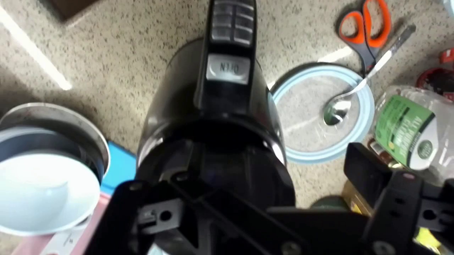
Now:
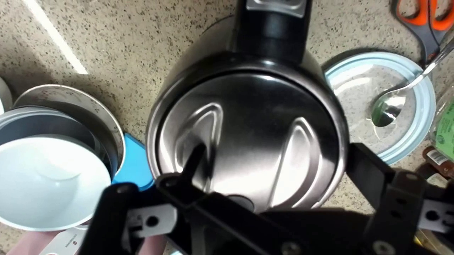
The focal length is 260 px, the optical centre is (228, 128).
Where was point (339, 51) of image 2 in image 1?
[295, 64]
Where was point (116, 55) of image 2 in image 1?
[95, 73]
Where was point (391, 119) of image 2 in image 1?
[339, 120]
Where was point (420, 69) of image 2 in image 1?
[360, 78]
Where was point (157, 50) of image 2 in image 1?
[133, 68]
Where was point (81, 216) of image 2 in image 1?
[74, 217]
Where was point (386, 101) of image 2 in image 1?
[334, 106]
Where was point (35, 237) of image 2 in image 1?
[34, 240]
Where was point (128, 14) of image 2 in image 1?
[104, 37]
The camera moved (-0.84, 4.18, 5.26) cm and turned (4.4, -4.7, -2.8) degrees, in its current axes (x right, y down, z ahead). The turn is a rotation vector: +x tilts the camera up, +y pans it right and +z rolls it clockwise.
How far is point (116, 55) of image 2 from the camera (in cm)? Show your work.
Same point in image 1: (95, 73)
Lens distortion: small
Corrected for the turn = (95, 73) rotated by (-4.4, 4.7, 2.8) degrees = (125, 90)
Disparity in y = 90 − 55 = 35 px
Pixels from centre = 90 − 128 = -38 px
Depth = (focal length × move down − pixels from centre × move ahead) ÷ disparity = (260 × 4.18 − (-38) × 5.26) ÷ 35 = (1086.8 − (-199.88)) ÷ 35 = 1286.68 ÷ 35 = 36.8 cm
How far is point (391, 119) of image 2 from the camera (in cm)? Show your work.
Same point in image 1: (339, 120)
Lens distortion: small
Corrected for the turn = (339, 120) rotated by (-4.4, 4.7, 2.8) degrees = (365, 146)
Disparity in y = 146 − 119 = 27 px
Pixels from centre = 146 − 128 = 18 px
Depth = (focal length × move down − pixels from centre × move ahead) ÷ disparity = (260 × 4.18 − 18 × 5.26) ÷ 27 = (1086.8 − 94.68) ÷ 27 = 992.12 ÷ 27 = 36.7 cm
